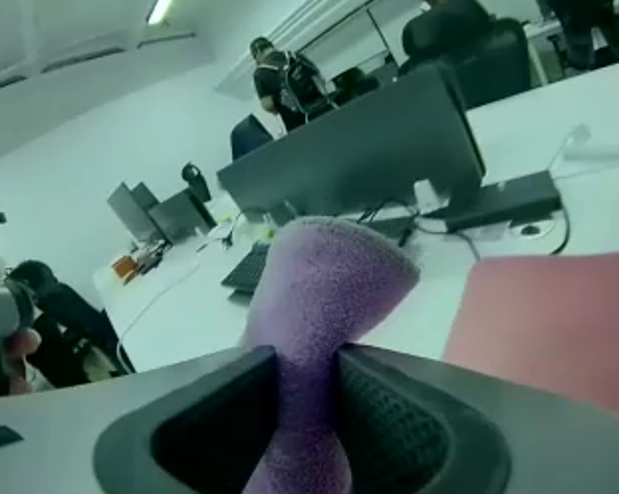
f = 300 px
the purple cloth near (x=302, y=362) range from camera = 0.10 m.
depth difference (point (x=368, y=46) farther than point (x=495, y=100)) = 2.37 m.
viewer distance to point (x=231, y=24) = 3.64 m.
